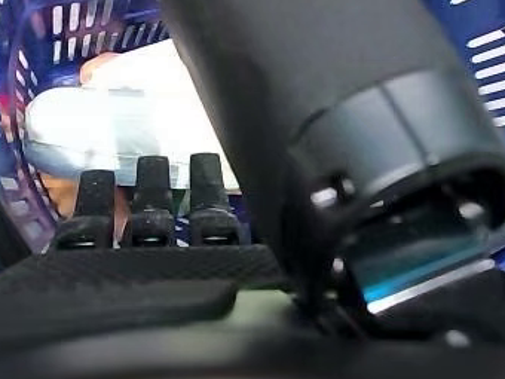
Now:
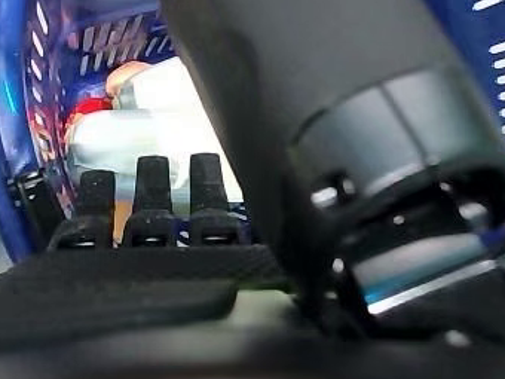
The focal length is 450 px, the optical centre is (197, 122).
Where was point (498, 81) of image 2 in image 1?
[477, 75]
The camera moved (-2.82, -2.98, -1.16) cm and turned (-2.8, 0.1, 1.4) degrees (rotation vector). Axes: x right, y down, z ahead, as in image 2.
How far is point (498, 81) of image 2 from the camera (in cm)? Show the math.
In image 1: (477, 75)
Lens distortion: small
Corrected for the turn = (477, 75) rotated by (2.8, -0.1, -1.4) degrees = (476, 46)
Disparity in y = 46 - 81 = -35 px
Pixels from centre = 46 - 122 = -76 px
Depth = (focal length * move down - pixels from centre * move ahead) / disparity = (450 * (-2.98) - (-76) * (-1.16)) / (-35) = (-1341 - 88.16) / (-35) = -1429.16 / (-35) = 40.8 cm
